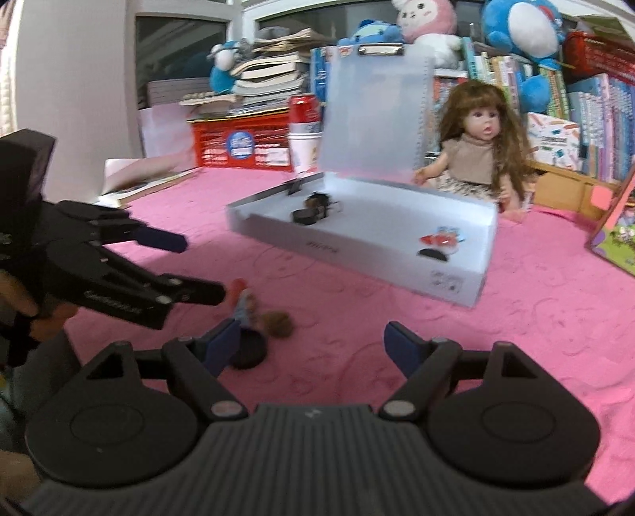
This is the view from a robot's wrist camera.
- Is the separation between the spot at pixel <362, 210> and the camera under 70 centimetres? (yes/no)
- yes
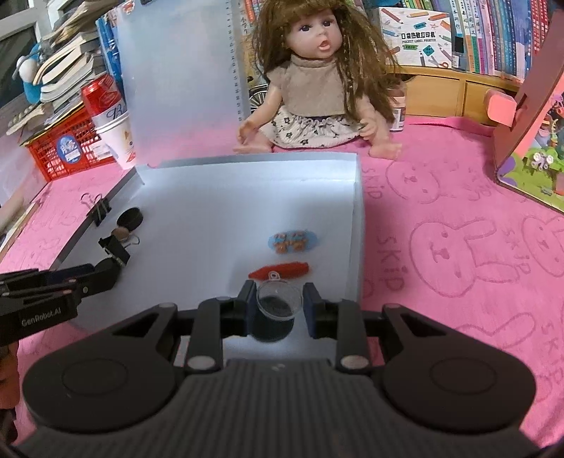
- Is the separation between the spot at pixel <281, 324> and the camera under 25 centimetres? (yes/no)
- yes
